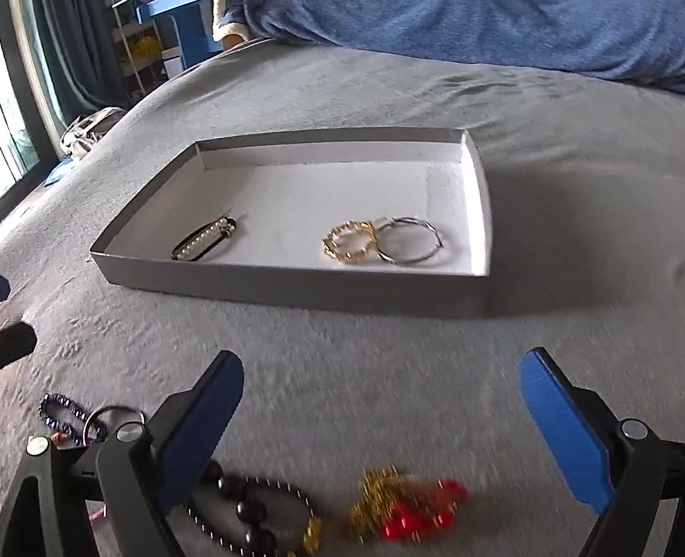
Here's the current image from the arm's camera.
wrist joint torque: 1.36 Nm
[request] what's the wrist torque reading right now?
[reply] The wrist joint torque is 1.36 Nm.
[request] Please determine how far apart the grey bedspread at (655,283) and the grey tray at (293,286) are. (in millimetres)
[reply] 255
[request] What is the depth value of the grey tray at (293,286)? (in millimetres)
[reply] 217
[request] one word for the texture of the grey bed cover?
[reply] fuzzy
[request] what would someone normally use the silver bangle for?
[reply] wearing on the wrist
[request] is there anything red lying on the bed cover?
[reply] yes, a red and gold item
